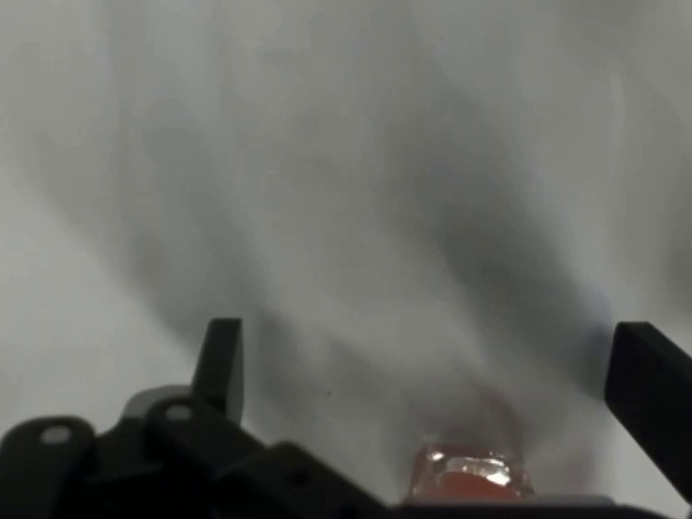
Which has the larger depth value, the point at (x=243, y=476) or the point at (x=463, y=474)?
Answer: the point at (x=463, y=474)
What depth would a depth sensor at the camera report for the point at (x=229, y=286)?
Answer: 17.3 cm
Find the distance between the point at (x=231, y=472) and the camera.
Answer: 9.2 cm
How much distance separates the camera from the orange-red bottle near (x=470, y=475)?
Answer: 18.1 cm
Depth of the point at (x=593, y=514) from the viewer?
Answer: 9.7 cm
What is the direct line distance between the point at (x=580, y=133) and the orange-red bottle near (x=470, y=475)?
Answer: 8.9 cm
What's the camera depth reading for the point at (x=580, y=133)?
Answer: 16.3 cm
